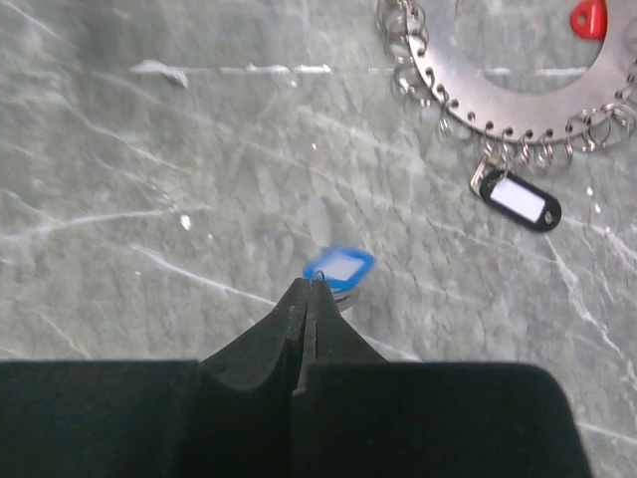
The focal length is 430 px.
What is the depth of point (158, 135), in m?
0.238
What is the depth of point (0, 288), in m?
0.233
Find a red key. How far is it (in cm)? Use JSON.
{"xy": [589, 22], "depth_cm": 24.4}
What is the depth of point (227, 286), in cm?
23.7
